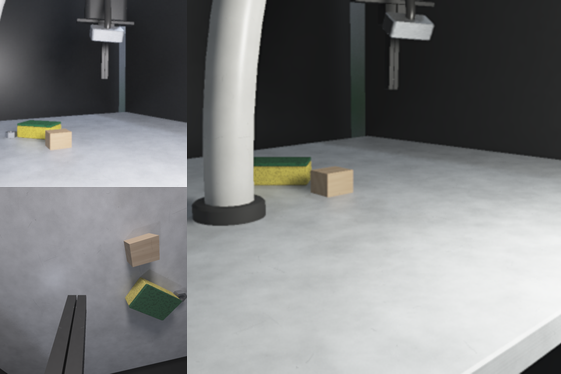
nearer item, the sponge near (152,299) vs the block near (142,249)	block
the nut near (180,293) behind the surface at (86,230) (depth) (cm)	6
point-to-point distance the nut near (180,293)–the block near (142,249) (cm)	16
